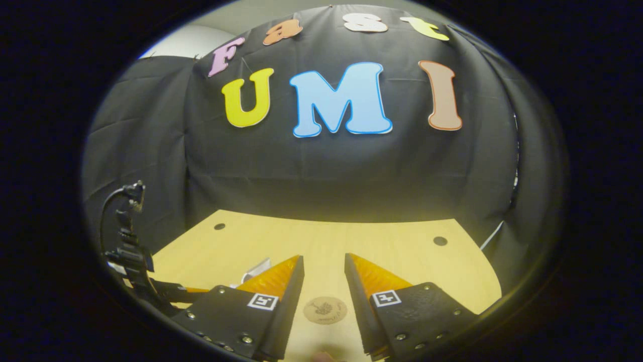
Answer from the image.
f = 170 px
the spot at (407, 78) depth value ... 38cm
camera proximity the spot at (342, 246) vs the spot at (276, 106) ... the spot at (342, 246)
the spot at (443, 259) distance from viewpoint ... 32cm
